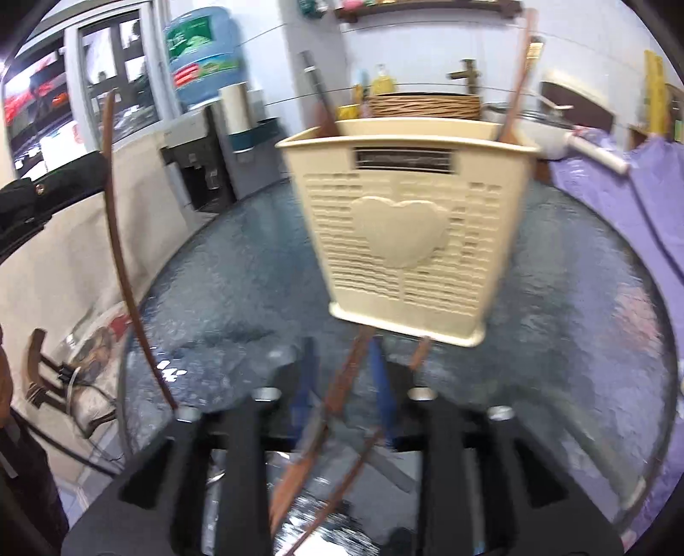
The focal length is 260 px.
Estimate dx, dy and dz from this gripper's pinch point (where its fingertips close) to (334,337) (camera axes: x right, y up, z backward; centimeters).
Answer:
(-0.8, -1.7, -9.4)

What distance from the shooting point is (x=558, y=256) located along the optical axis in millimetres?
248

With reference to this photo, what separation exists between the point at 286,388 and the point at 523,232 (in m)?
0.354

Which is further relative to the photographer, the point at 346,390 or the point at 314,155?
the point at 346,390

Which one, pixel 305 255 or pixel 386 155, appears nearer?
pixel 386 155

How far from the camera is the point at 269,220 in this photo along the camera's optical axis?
419mm

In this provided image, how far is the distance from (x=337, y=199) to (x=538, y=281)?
23.4 cm

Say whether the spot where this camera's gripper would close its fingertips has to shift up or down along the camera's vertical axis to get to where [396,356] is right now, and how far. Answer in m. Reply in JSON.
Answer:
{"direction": "down", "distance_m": 0.027}

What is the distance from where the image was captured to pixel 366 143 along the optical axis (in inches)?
4.70

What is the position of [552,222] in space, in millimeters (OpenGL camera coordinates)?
(325, 83, -303)

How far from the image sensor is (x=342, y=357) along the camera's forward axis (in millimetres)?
206

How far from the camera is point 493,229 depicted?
0.121 metres

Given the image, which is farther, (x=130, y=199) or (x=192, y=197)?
(x=192, y=197)

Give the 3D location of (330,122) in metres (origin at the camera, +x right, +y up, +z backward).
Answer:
(-0.008, 0.109, -0.164)

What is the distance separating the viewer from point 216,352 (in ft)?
0.746

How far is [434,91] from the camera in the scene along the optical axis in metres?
0.841

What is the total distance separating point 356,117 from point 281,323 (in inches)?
39.06

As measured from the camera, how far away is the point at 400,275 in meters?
0.173

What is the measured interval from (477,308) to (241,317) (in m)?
0.221

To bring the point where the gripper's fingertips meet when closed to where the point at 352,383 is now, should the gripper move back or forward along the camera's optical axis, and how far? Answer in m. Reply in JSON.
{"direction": "forward", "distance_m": 0.058}

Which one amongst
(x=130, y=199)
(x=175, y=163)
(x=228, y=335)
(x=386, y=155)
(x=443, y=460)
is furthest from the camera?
(x=175, y=163)

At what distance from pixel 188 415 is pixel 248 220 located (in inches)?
16.39

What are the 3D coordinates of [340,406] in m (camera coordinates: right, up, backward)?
(-0.001, -0.094, -0.174)

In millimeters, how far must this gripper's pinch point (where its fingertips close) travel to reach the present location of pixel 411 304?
78

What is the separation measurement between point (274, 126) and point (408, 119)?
79.8 cm

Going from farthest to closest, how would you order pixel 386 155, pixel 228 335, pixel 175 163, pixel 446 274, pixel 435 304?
pixel 175 163, pixel 228 335, pixel 435 304, pixel 446 274, pixel 386 155

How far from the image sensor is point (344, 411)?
0.171 meters
